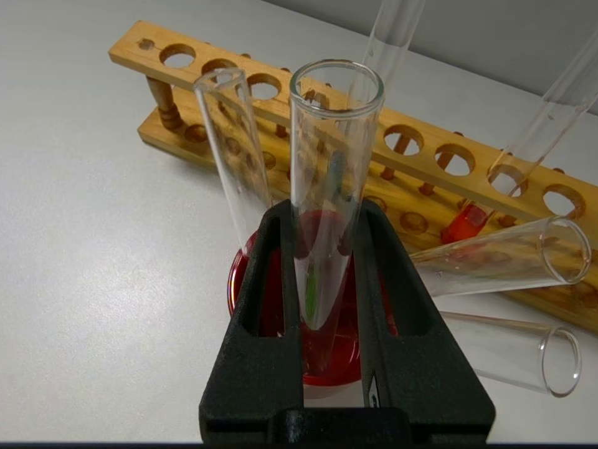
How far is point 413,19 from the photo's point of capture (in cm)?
16.8

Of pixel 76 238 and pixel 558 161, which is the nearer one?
pixel 76 238

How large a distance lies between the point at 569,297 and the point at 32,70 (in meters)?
0.467

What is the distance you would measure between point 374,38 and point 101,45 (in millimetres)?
314

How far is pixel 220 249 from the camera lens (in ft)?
0.927

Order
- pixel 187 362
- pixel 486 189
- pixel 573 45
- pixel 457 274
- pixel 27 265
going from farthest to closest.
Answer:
1. pixel 573 45
2. pixel 27 265
3. pixel 187 362
4. pixel 486 189
5. pixel 457 274

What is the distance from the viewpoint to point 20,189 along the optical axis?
0.295 metres

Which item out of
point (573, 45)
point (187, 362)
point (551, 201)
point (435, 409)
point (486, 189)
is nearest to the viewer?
point (435, 409)

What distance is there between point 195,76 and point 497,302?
0.245 metres

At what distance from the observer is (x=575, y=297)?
271mm

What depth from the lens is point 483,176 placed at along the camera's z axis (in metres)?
0.220

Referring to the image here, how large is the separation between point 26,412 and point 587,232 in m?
0.317

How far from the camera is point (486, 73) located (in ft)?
1.303

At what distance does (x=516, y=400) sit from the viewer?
9.69 inches

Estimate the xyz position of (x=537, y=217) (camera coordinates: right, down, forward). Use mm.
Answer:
(122, -3, 210)

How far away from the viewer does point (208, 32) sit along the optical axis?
0.403m

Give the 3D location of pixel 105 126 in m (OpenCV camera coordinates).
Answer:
(-0.160, -0.081, 0.331)

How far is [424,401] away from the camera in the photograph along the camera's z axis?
0.257 ft

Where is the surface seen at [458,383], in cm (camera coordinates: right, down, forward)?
(3.2, 3.2, 8.2)

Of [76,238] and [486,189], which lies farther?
[76,238]

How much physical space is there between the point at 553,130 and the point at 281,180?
0.568ft

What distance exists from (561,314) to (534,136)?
14.5 cm

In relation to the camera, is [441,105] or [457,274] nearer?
[457,274]
